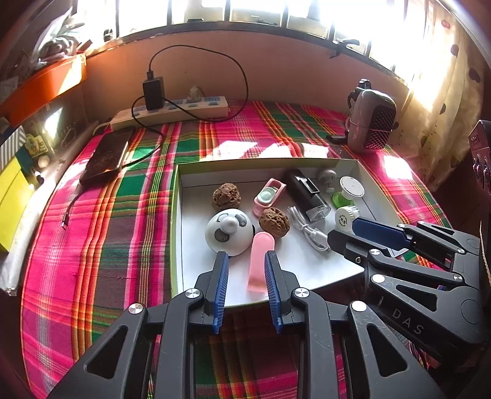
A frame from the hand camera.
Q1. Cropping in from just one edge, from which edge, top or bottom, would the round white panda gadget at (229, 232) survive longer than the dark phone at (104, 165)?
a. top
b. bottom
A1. a

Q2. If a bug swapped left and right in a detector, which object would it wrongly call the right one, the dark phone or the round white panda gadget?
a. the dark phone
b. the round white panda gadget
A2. a

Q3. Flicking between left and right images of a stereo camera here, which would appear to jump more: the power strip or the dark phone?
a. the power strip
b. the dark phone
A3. b

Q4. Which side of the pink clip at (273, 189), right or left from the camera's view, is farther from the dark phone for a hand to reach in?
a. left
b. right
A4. b

